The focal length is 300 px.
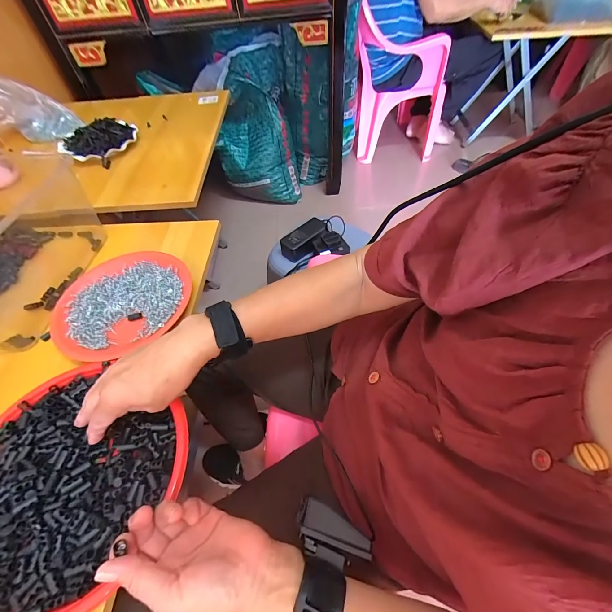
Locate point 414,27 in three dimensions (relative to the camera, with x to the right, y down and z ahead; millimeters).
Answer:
(437, -1118, 1197)

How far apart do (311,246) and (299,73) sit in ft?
2.856

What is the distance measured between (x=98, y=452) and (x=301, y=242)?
0.568 m

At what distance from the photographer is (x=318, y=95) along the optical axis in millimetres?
1189

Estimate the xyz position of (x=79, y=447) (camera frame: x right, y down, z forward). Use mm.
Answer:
(-246, 154, 324)

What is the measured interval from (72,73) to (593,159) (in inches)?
57.02

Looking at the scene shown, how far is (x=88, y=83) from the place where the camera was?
105.8 centimetres

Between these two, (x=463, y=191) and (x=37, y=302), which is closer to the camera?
(x=463, y=191)

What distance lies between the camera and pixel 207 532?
0.265 metres

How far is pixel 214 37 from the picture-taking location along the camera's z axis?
3.431 ft

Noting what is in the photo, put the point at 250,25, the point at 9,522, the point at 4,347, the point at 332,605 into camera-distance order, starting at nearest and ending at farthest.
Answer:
the point at 332,605
the point at 9,522
the point at 4,347
the point at 250,25

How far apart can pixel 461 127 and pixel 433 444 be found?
6.991ft

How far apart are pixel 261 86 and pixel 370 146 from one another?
24.03 inches

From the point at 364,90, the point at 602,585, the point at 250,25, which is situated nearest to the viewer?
the point at 602,585

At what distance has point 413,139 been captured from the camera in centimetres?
162.7

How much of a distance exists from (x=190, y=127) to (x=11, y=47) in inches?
20.39

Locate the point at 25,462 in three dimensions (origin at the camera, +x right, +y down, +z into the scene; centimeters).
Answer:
(-29.0, 16.1, 30.8)

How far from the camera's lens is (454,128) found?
1788 mm

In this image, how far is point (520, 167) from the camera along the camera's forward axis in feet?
0.616

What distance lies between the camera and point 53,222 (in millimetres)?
582

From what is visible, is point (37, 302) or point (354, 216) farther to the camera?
point (354, 216)

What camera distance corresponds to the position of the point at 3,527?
0.274 metres

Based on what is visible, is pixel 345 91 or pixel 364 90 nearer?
pixel 345 91
